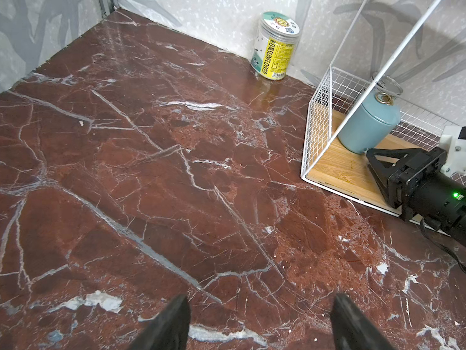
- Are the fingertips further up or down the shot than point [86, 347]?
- Up
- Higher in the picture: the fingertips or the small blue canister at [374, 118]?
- The small blue canister at [374, 118]
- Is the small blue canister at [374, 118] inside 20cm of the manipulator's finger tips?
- No
